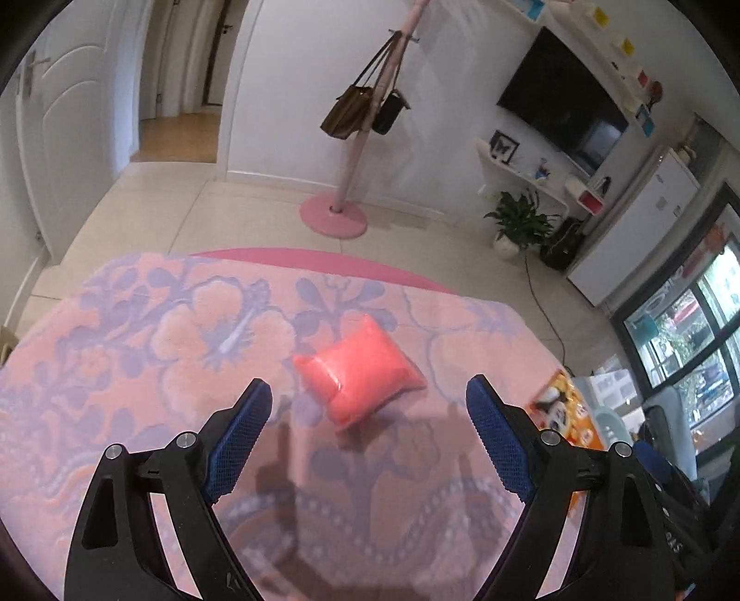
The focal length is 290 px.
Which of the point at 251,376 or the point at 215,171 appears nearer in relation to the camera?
the point at 251,376

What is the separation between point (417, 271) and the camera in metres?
1.435

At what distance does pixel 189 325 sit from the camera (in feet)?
0.467

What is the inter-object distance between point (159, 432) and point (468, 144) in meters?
1.756

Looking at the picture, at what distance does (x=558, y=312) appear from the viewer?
1777 mm

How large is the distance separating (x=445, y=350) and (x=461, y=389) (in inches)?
1.18

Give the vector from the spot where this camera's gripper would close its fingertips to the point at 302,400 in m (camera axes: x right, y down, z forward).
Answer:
(-0.036, 0.016, 0.014)

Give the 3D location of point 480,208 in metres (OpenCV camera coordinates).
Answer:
(0.762, -0.673, 1.764)

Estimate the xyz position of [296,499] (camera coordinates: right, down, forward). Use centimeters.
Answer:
(-3.6, 9.4, 11.3)

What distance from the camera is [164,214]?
107.3cm

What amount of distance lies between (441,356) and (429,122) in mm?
1501

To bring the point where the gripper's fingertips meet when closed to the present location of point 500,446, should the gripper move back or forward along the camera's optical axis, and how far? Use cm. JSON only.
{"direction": "back", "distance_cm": 5.3}

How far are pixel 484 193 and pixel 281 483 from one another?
1.936 m

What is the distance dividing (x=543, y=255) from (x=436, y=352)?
2.475 m

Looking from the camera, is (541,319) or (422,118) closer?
(422,118)

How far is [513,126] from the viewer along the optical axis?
1.268 meters

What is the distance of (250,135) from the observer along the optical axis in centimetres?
118.2

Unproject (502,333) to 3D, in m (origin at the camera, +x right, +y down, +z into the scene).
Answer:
(0.113, 0.022, 0.222)

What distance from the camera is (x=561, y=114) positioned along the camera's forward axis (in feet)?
3.666

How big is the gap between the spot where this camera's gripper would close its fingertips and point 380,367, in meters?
0.019

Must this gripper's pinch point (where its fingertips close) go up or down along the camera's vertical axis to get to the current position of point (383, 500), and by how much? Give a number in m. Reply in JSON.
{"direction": "down", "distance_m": 0.068}

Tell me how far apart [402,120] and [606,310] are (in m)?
2.675

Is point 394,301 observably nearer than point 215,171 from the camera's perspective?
Yes

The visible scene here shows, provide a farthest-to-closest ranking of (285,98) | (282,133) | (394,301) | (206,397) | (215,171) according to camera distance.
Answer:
(215,171) > (282,133) > (285,98) > (394,301) > (206,397)

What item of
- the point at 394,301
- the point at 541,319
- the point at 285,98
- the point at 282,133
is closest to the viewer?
the point at 394,301

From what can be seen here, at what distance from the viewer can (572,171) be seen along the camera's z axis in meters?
1.516

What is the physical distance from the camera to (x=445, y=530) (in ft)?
0.400
